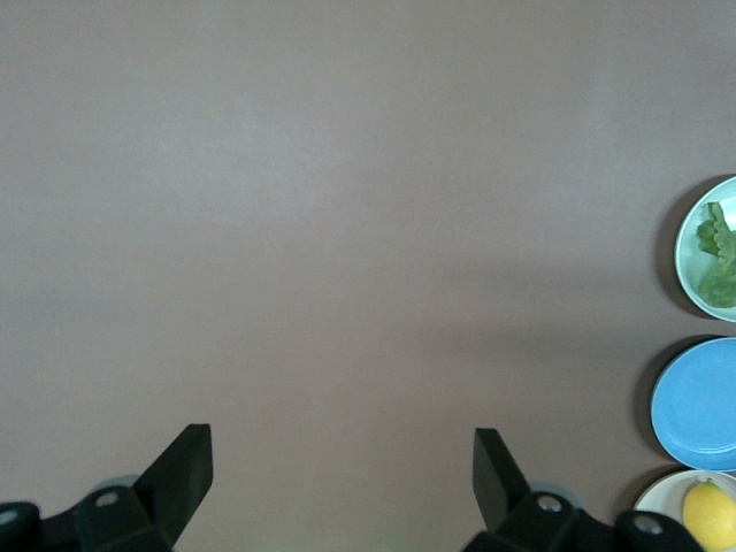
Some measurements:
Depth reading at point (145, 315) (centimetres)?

About 63.4 centimetres

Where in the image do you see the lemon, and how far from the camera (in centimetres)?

(711, 514), 63.3 centimetres

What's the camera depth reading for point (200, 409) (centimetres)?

About 65.4 centimetres

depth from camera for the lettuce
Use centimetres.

About 59.4 centimetres

